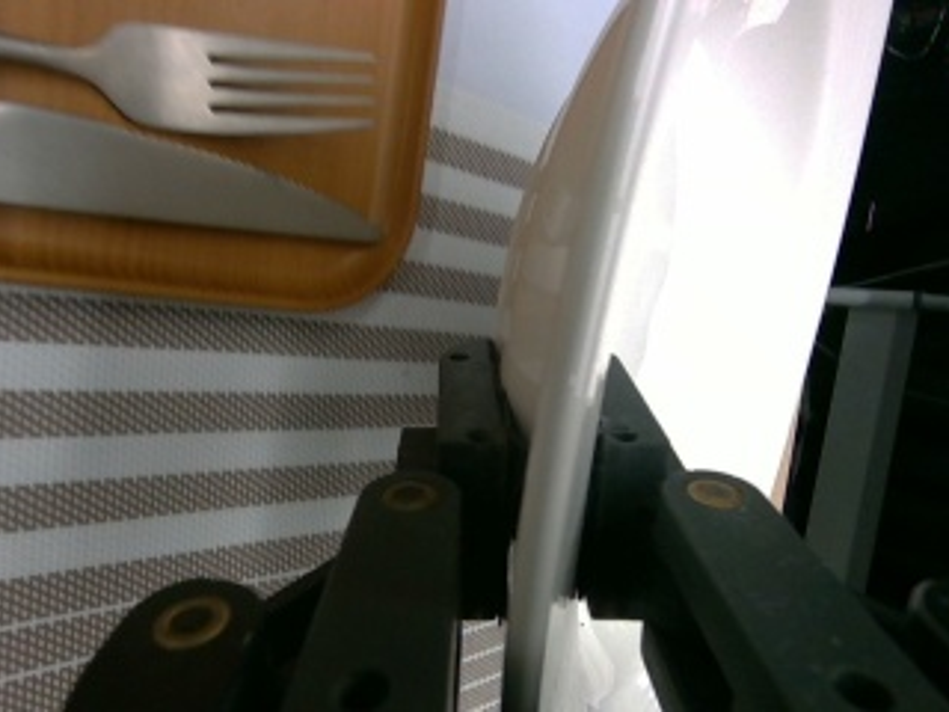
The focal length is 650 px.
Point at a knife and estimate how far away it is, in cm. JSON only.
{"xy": [25, 155], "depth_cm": 13.6}
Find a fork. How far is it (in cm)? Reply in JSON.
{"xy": [182, 78], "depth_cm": 15.6}
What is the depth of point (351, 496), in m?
0.210
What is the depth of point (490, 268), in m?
0.238
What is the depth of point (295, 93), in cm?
17.7
